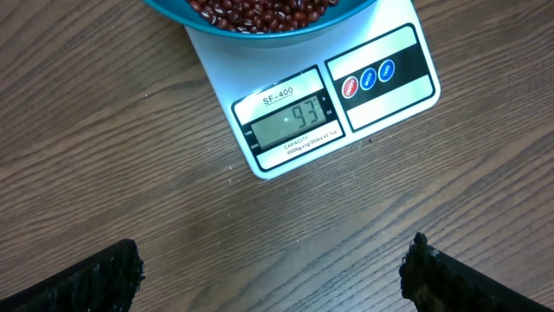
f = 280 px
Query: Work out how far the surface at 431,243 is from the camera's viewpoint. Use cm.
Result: 22.7
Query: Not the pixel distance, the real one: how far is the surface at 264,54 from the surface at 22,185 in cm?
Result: 22.1
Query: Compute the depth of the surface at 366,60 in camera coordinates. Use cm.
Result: 20.0
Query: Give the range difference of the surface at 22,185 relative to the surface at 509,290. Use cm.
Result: 16.1
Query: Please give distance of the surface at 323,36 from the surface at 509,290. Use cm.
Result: 17.7
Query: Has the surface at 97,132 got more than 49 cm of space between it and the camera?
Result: nope
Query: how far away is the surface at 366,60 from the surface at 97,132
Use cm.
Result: 21.5
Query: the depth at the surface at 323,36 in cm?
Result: 19.7
